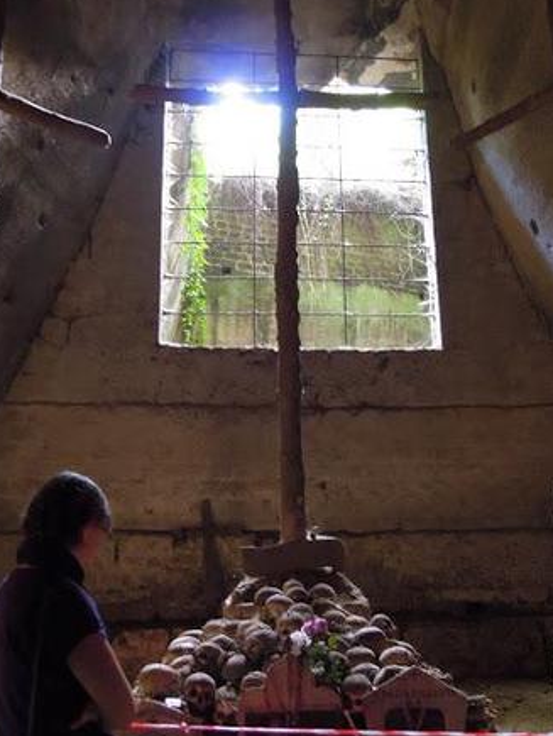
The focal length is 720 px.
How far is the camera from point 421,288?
26.3 ft

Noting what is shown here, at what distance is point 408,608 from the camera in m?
6.52

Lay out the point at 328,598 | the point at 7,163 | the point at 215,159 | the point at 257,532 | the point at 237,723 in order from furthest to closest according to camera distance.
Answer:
the point at 215,159 → the point at 257,532 → the point at 7,163 → the point at 328,598 → the point at 237,723

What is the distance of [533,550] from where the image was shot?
6.68 metres

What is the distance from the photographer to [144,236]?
7.48 metres

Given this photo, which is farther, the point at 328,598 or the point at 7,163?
the point at 7,163

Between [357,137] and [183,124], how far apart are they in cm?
195

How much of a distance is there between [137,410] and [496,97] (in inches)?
169

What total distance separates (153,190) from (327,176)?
196cm

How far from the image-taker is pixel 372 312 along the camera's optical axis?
7.91 metres

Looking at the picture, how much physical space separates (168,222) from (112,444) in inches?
99.3

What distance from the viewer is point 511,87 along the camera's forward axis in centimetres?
613

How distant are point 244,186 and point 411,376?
296 cm

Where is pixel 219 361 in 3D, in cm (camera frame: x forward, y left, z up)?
(713, 56, 6)

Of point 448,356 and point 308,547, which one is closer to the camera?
point 308,547

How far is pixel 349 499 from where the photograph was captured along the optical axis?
682 centimetres

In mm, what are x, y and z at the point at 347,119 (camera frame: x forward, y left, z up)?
(8419, -810, 2802)

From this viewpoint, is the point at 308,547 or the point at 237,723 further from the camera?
the point at 308,547

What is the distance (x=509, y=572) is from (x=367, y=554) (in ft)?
4.42

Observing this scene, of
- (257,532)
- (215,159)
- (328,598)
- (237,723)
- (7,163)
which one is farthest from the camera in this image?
(215,159)

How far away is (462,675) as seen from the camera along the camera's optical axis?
6241 millimetres

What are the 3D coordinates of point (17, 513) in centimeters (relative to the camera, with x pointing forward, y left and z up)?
(660, 237, -133)

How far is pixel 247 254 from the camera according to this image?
8075mm
